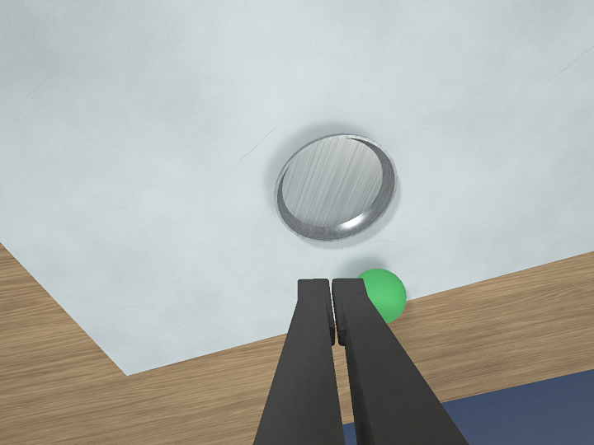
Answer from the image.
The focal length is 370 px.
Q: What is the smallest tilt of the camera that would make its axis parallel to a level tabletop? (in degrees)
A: 51°.
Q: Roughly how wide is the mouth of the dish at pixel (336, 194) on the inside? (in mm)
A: 69 mm.
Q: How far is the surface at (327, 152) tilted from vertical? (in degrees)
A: 90°.
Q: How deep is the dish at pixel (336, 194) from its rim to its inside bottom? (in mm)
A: 9 mm.
